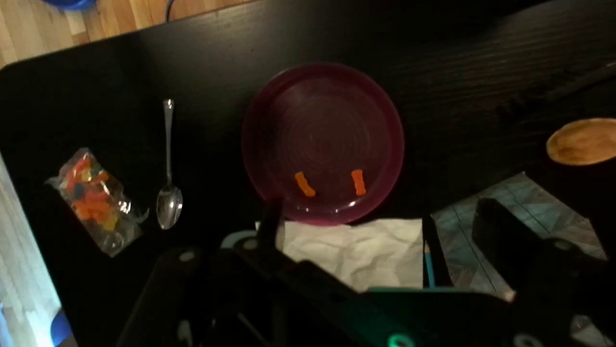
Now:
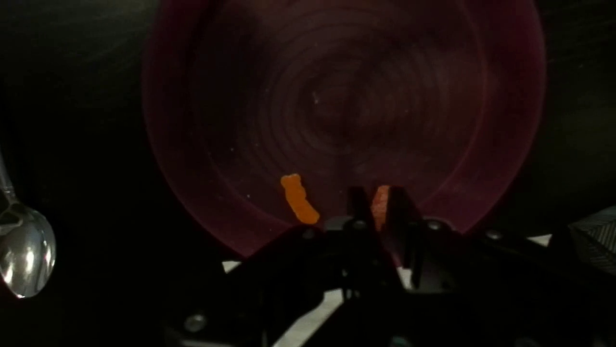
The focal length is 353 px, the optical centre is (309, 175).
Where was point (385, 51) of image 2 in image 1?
[340, 118]
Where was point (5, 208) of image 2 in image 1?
[166, 183]
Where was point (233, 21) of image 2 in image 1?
[276, 104]
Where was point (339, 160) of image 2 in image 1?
[321, 167]
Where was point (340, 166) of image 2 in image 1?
[321, 170]
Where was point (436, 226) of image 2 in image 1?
on the gripper
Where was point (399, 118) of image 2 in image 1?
[348, 148]
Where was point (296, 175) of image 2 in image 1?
[301, 172]
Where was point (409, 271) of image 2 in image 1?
on the gripper
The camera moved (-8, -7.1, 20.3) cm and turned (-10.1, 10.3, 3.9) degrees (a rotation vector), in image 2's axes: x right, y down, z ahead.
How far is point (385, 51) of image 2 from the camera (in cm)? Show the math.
In image 1: (340, 118)
Lens distortion: small
Without the rotation = (340, 118) rotated by (10.1, -10.3, -3.9) degrees = (270, 51)
Disparity in x = 270 - 385 = -115 px
Pixels from centre = 270 - 309 = -39 px
Depth = (focal length * move right - pixels from centre * move ahead) / disparity = (353 * (-8) - (-39) * 20.3) / (-115) = (-2824 - (-791.7)) / (-115) = -2032.3 / (-115) = 17.7 cm
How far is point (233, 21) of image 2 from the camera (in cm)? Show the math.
In image 1: (276, 104)
Lens distortion: small
Without the rotation = (276, 104) rotated by (10.1, -10.3, -3.9) degrees = (199, 37)
Disparity in x = 199 - 233 = -34 px
Pixels from centre = 199 - 309 = -110 px
Depth = (focal length * move right - pixels from centre * move ahead) / disparity = (353 * (-8) - (-110) * 20.3) / (-34) = (-2824 - (-2233)) / (-34) = -591 / (-34) = 17.4 cm
